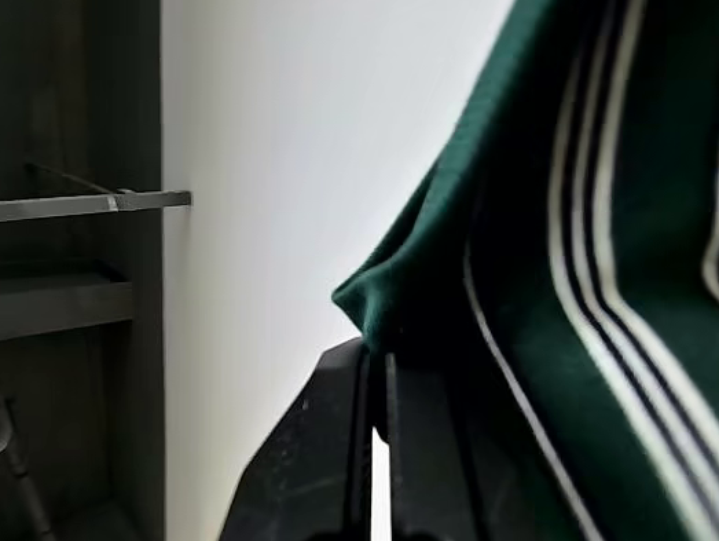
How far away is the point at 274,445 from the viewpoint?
0.060 metres

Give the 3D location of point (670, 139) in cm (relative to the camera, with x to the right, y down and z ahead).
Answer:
(7.6, -3.2, 10.4)

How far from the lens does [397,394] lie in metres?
0.066

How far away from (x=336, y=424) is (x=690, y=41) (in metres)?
0.122

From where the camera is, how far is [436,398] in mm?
65

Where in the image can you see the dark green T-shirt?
(634,293)

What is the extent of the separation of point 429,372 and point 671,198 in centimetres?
7.9

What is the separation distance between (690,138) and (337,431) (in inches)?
4.27

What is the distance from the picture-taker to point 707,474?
0.081m

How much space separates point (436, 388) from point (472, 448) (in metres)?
0.011

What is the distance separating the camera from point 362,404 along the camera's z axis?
0.067 m

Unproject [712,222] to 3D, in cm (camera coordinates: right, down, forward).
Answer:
(8.4, -1.1, 9.8)

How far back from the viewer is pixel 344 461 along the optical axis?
0.058 metres

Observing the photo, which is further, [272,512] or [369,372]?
[369,372]

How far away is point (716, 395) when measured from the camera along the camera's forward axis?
3.44 inches

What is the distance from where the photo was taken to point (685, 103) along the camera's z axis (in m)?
0.104
